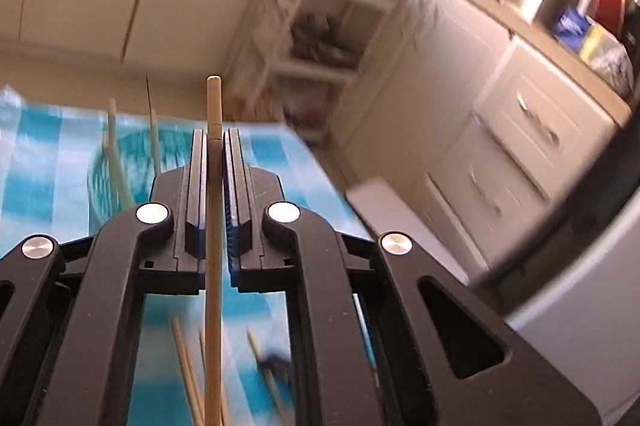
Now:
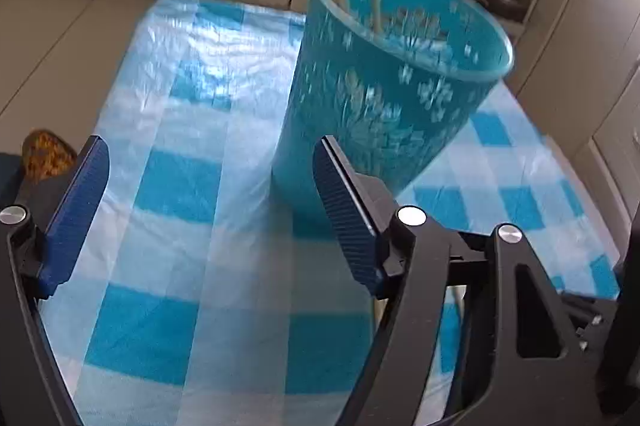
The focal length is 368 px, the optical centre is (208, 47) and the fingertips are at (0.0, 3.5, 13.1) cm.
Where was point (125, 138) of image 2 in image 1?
out of view
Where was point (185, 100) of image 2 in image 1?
[15, 214]
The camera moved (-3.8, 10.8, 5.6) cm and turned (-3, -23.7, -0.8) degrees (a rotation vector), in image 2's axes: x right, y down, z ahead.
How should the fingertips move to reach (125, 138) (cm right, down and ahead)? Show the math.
Match in image 1: out of view, so can't triangulate
Depth by eye: about 27.6 cm
Right of the camera: about -6.5 cm
Down from the camera: about 7.1 cm
Offset = (right, down, depth) - fingertips = (-6.5, 7.1, 27.6) - (0.0, 3.5, 13.1) = (-6.5, 3.6, 14.5) cm
Between the fingers? no
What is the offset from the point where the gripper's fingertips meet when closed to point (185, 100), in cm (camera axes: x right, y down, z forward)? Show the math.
Match in image 1: (15, 214)
Lens distortion: too large to triangulate
Depth by eye: about 31.9 cm
Right of the camera = (x - centre x) * depth / focal length = (185 - 208) * 31.9 / 368 = -2.0 cm
Down from the camera = (y - centre y) * depth / focal length = (100 - 47) * 31.9 / 368 = 4.6 cm
Offset = (right, down, depth) - fingertips = (-2.0, 4.6, 31.9) - (0.0, 3.5, 13.1) = (-2.0, 1.1, 18.8) cm
Between the fingers? no
